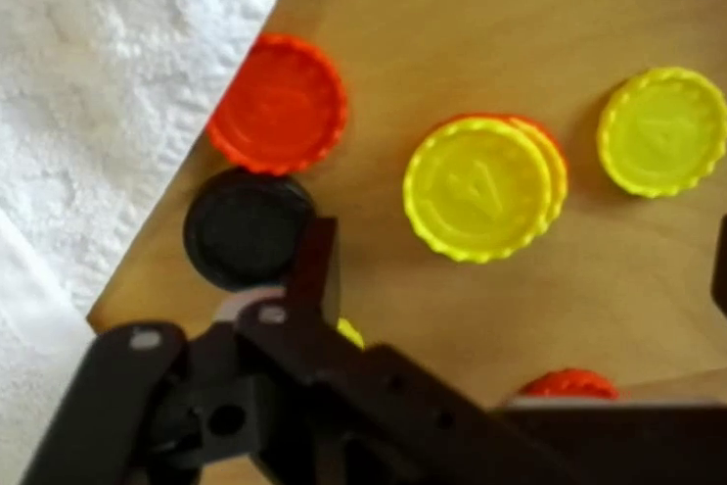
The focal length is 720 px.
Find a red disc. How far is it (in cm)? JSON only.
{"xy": [280, 104], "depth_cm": 15.8}
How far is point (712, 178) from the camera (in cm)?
18.1
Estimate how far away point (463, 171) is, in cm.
15.5
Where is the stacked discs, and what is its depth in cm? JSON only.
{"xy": [479, 188], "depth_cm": 15.5}
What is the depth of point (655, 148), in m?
0.172
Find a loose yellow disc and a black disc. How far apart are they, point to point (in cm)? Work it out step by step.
Loose yellow disc: at (664, 133), depth ≈ 17.1 cm
Black disc: at (247, 229), depth ≈ 16.9 cm
Gap in the image plane ≈ 10.2 cm
Depth gap = 17.1 − 16.9 = 0.2 cm
Total distance = √(gap in the image plane² + depth gap²) = √(10.2² + 0.2²) = 10.2 cm
